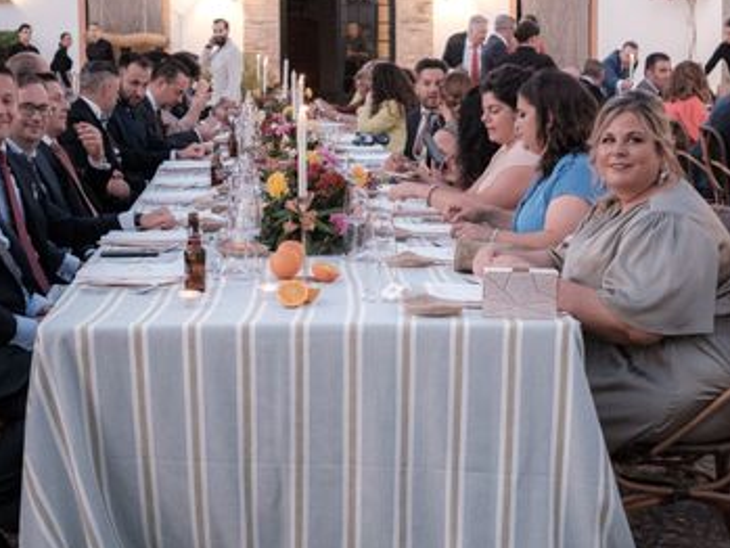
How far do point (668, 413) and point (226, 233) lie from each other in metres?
1.59

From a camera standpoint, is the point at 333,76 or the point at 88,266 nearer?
the point at 88,266

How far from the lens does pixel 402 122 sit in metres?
9.72

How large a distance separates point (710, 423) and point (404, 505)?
0.80 m

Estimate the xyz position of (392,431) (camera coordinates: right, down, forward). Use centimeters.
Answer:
(6, 32, 328)

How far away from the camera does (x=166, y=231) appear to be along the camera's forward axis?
16.7ft

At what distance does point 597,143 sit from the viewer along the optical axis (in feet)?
12.5

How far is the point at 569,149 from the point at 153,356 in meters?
1.90

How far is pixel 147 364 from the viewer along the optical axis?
328 centimetres

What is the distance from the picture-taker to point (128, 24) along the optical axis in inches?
895

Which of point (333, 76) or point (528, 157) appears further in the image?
point (333, 76)

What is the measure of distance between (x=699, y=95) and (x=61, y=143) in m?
4.72

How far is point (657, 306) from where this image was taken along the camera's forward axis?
3510 mm

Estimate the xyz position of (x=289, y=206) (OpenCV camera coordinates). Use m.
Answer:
(-0.20, -0.18, 4.27)

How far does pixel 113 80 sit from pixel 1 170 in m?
3.18

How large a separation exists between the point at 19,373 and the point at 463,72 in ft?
16.6

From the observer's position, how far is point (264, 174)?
5.86 metres

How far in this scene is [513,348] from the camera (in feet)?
10.6

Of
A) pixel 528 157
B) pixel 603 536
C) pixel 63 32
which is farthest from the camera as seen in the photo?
pixel 63 32

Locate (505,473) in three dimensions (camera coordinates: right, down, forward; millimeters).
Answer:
(283, 404, 3261)

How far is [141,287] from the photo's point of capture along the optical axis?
12.4ft

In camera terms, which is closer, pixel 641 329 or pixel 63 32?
pixel 641 329

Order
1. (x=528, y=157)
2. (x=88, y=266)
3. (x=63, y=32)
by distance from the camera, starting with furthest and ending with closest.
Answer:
(x=63, y=32) > (x=528, y=157) > (x=88, y=266)
